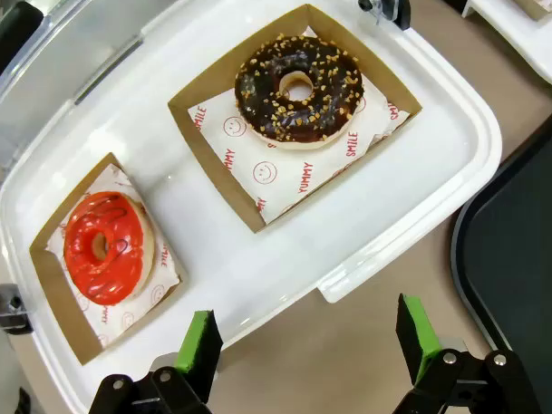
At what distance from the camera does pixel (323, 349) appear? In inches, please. 9.1 inches.
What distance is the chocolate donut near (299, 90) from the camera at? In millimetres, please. Approximately 243 millimetres.
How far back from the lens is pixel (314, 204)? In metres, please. The depth is 0.245 metres.
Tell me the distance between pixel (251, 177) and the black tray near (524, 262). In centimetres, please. Around 23.1 centimetres.
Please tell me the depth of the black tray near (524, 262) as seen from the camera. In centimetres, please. 20.5 centimetres, roughly.
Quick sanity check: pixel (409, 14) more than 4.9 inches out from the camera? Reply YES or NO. YES
